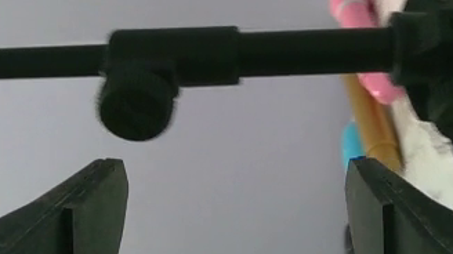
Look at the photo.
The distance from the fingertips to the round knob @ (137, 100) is 3.3 cm.
